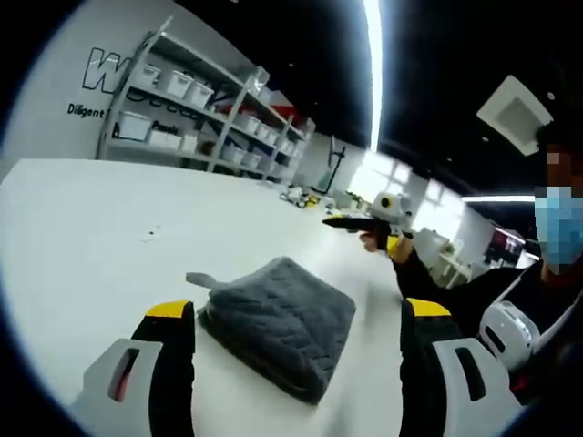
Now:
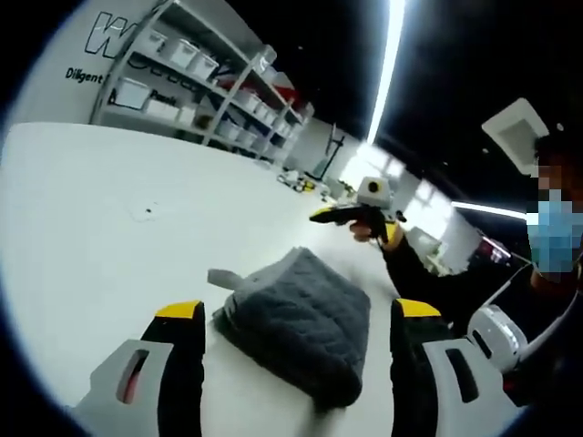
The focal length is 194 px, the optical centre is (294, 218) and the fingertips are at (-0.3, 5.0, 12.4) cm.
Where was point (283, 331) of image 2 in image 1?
[245, 324]
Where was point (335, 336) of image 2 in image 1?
[296, 332]
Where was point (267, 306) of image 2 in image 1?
[232, 303]
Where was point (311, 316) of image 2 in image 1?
[274, 313]
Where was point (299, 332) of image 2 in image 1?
[257, 325]
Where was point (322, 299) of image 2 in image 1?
[293, 300]
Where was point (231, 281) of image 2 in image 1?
[205, 282]
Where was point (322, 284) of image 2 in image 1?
[298, 288]
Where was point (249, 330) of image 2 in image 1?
[223, 327]
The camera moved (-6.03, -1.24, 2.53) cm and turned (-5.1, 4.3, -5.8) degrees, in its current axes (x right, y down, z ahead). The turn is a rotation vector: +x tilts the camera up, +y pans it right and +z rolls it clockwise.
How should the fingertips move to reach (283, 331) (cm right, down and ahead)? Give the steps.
In image 1: (245, 324)
Lens distortion: too large to triangulate
Depth by eye: about 14.0 cm
Right of the camera: about -0.9 cm
Down from the camera: about 9.4 cm
From the fingertips = (right, down, depth) - fingertips = (-0.9, 9.4, 14.0) - (-0.3, 5.0, 12.4) = (-0.6, 4.4, 1.6) cm
Between the fingers? no
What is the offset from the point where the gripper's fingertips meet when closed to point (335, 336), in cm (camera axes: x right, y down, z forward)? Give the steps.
In image 1: (296, 332)
Lens distortion: too large to triangulate
Depth by eye: about 15.6 cm
Right of the camera: about 3.9 cm
Down from the camera: about 11.2 cm
From the fingertips = (right, down, depth) - fingertips = (3.9, 11.2, 15.6) - (-0.3, 5.0, 12.4) = (4.2, 6.2, 3.2) cm
Between the fingers? no
